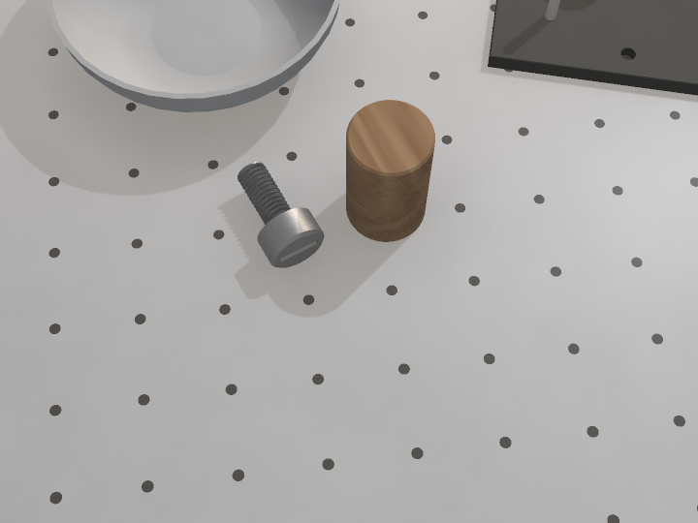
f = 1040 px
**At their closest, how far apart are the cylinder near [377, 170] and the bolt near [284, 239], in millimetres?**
about 18 mm

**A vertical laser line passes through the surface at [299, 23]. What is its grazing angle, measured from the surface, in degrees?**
about 53°

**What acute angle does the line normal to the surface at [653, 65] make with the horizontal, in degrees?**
about 90°

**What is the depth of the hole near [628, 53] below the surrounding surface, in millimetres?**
about 7 mm

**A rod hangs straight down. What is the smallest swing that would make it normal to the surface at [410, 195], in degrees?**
about 90°

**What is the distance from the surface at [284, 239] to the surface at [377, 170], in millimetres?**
about 62 mm

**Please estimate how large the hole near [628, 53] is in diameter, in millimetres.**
about 8 mm

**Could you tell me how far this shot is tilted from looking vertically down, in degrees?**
about 25°

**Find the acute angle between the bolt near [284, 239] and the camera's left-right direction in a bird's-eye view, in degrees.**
about 60°

